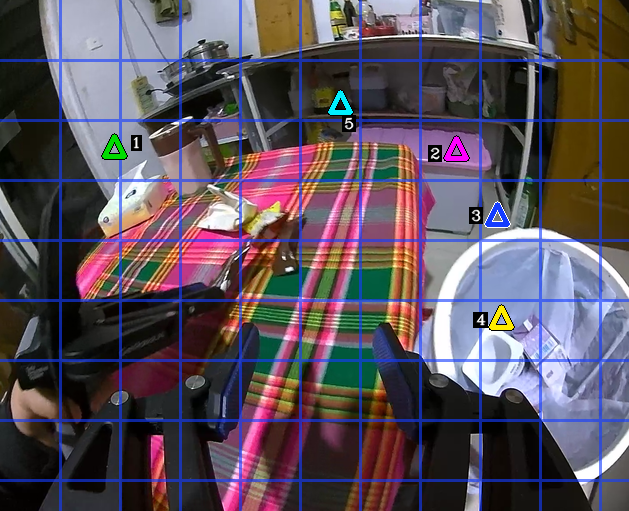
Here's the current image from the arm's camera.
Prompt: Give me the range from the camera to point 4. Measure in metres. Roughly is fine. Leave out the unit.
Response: 0.24

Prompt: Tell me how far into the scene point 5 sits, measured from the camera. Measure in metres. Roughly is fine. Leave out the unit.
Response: 1.09

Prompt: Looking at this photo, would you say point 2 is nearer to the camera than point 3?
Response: yes

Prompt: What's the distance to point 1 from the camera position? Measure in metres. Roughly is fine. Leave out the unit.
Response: 1.04

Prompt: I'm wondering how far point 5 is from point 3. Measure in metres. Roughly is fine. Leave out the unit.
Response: 0.87

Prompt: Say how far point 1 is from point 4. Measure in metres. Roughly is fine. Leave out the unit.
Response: 1.63

